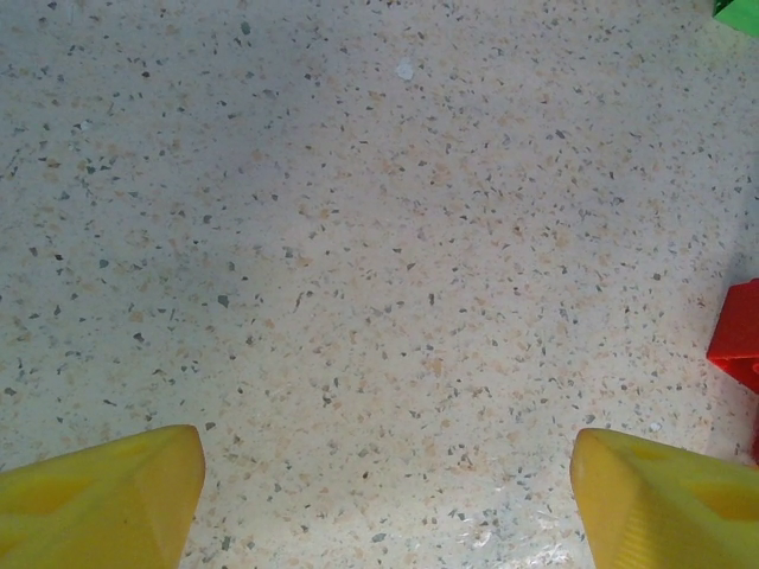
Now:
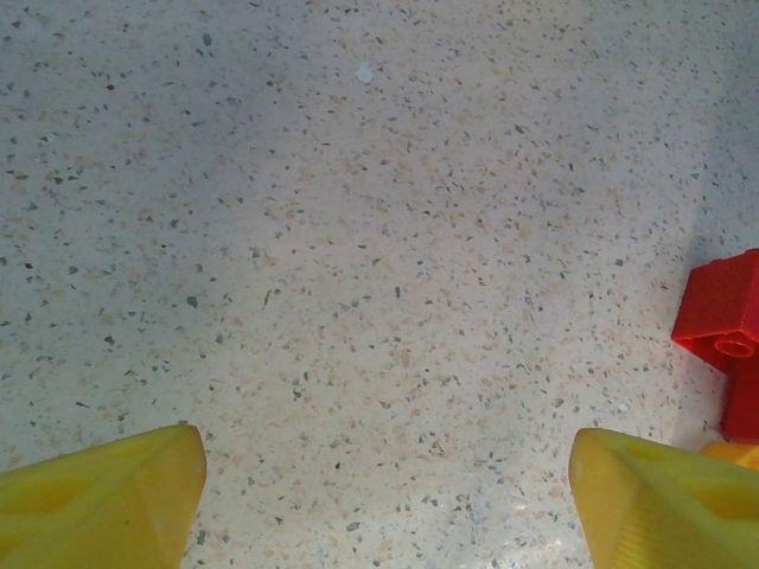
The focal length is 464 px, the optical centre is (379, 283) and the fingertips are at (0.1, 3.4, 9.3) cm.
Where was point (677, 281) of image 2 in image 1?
[715, 298]
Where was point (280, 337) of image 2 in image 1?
[311, 340]
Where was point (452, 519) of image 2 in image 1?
[478, 534]
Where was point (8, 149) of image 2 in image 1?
[41, 136]
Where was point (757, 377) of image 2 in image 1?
out of view
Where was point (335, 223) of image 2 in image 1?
[370, 225]
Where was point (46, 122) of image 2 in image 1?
[80, 109]
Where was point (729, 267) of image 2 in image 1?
out of view
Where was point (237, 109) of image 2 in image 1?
[274, 102]
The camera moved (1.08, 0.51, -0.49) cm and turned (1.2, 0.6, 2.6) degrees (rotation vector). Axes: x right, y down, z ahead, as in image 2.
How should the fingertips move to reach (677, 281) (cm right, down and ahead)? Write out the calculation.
Match in image 1: (715, 298)
Lens distortion: small
With the camera's turn undone = (715, 298) rotated by (-1.2, -0.6, -2.6) degrees = (708, 293)
Disparity in x = 708 - 677 = 31 px
Pixels from centre = 708 - 379 = 329 px
Depth = (focal length · move right - pixels from centre · move ahead) / disparity = (464 · 1.08 - 329 · (-0.49)) / 31 = (501.12 - (-161.21)) / 31 = 662.33 / 31 = 21.4 cm
Right of the camera ≈ 13.9 cm
Down from the camera ≈ -0.1 cm
From the fingertips = (right, down, depth) - fingertips = (13.9, -0.1, 21.4) - (0.1, 3.4, 9.3) = (13.8, -3.5, 12.1) cm
Would closing now pinch that exact spot? no
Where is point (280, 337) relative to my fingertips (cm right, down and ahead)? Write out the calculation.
Match in image 1: (311, 340)
Lens distortion: small
With the camera's turn undone = (311, 340) rotated by (-1.2, -0.6, -2.6) degrees = (309, 353)
Disparity in x = 309 - 280 = 29 px
Pixels from centre = 309 - 379 = -70 px
Depth = (focal length · move right - pixels from centre · move ahead) / disparity = (464 · 1.08 - (-70) · (-0.49)) / 29 = (501.12 - 34.3) / 29 = 466.82 / 29 = 16.1 cm
Right of the camera = (x - centre x) · depth / focal length = (280 - 379) · 16.1 / 464 = -3.4 cm
Down from the camera = (y - centre y) · depth / focal length = (337 - 283) · 16.1 / 464 = 1.9 cm
From the fingertips = (right, down, depth) - fingertips = (-3.4, 1.9, 16.1) - (0.1, 3.4, 9.3) = (-3.5, -1.5, 6.8) cm
Would closing now pinch that exact spot? no
